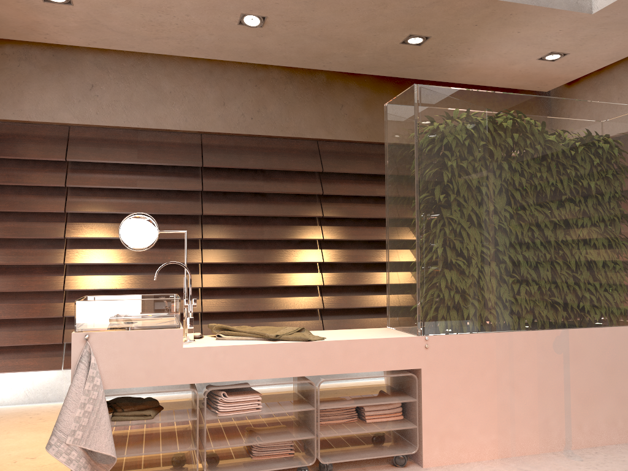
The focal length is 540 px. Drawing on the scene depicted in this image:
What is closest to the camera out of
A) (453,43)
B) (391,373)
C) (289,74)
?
(391,373)

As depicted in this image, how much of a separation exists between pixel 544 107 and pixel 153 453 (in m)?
2.48

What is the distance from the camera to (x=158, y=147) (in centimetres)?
423

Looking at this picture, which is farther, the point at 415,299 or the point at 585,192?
the point at 585,192

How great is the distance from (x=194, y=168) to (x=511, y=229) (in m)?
2.56

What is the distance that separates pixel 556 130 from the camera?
9.26 ft

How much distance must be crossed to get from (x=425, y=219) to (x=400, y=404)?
899 mm

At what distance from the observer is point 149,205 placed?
415 cm

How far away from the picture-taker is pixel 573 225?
9.27 feet

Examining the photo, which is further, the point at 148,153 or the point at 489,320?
the point at 148,153

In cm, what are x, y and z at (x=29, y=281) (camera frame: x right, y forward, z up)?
(-204, 389, -33)

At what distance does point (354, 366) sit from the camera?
2454 mm

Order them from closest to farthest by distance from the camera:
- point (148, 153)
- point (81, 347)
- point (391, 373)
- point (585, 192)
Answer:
point (81, 347)
point (391, 373)
point (585, 192)
point (148, 153)

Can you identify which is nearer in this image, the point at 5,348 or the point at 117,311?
the point at 117,311

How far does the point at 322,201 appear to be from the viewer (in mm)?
4580

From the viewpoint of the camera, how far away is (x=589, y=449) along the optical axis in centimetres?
276

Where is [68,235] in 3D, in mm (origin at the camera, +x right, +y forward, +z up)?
(-1781, 3953, 2)

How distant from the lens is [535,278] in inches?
108

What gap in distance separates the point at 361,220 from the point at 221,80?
1.64 meters

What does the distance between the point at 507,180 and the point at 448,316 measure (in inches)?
29.5

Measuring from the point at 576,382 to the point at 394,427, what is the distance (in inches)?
40.1

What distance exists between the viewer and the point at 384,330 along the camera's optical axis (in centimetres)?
276

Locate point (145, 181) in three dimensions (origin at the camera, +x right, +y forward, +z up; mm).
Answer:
(-1286, 4140, 413)
